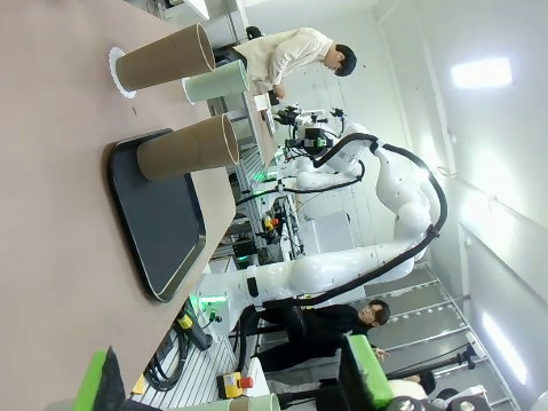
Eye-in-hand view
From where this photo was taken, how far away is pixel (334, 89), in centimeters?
562.7 centimeters.
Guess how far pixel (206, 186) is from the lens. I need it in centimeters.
103.0 centimeters.
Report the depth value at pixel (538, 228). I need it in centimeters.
281.3 centimeters.
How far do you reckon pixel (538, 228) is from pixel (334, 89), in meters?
3.553 meters.
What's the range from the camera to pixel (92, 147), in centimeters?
52.9 centimeters.
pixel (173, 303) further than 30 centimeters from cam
Yes.
